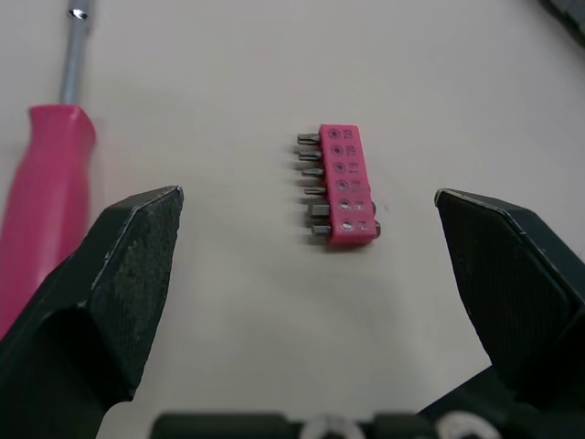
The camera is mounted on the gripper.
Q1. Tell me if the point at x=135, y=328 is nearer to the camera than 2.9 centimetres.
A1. No

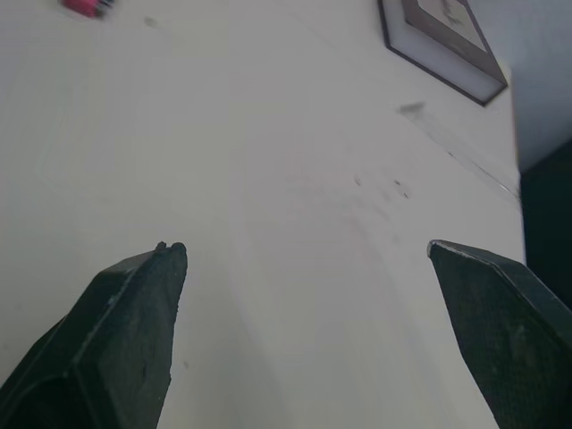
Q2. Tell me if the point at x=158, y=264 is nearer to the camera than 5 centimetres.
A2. No

